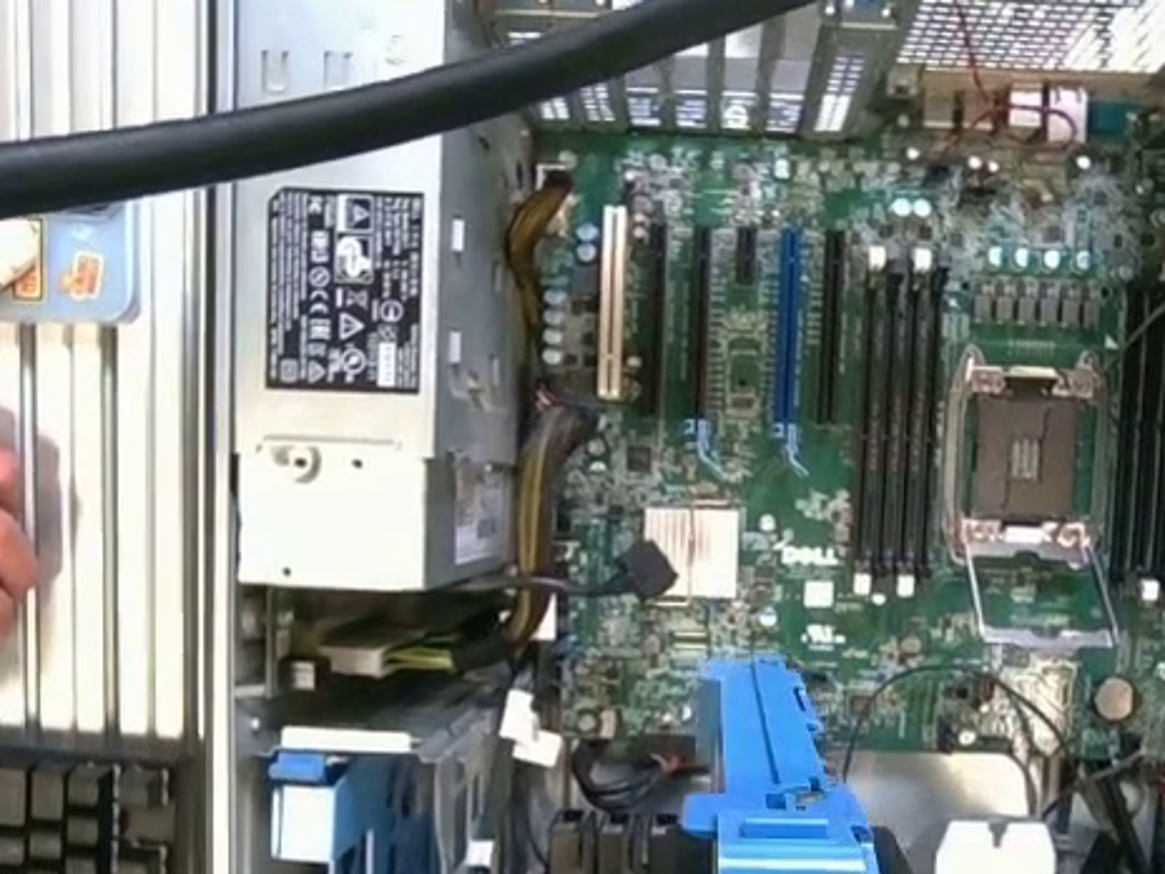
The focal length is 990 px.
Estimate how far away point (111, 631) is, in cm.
50.0
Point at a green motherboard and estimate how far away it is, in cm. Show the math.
Pixel: (809, 290)
Edges: (884, 139), (892, 747)
Span in the image = √((892 − 884)² + (747 − 139)²) = 608 px
True span ≈ 28.9 cm
Depth = focal length × true span ÷ span in the image = 990 × 28.9 ÷ 608 = 47.1 cm
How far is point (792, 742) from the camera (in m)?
0.160
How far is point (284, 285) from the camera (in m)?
0.318
